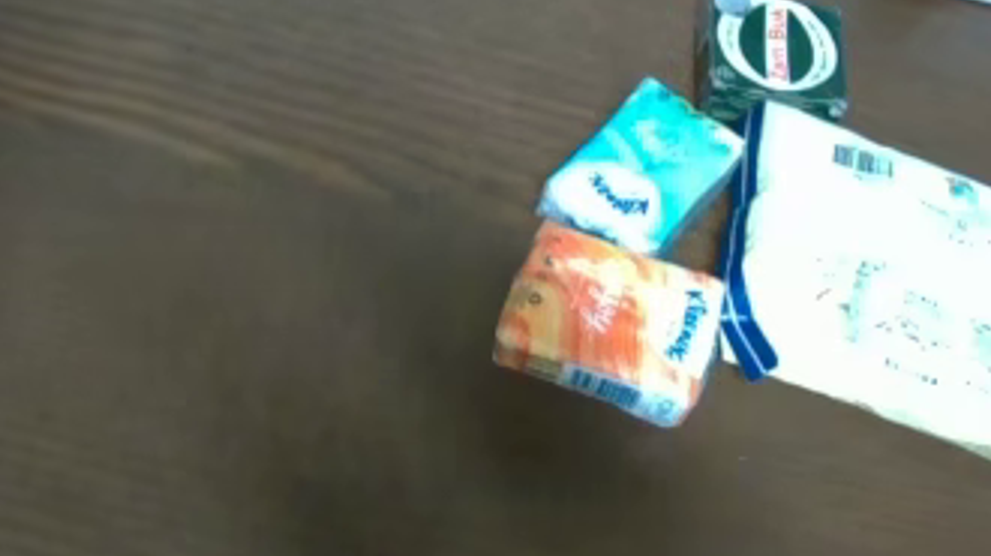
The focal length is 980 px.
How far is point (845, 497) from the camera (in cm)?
36.4
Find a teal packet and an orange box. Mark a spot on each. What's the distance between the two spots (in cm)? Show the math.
Teal packet: at (635, 184), depth ≈ 37.0 cm
Orange box: at (608, 323), depth ≈ 34.5 cm
Offset in the image plane ≈ 5.4 cm
Depth offset = 37.0 - 34.5 = 2.5 cm
Distance = √(offset in the image plane² + depth offset²) = √(5.4² + 2.5²) = 6.0 cm
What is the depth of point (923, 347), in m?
0.354
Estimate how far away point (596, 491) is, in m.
0.346
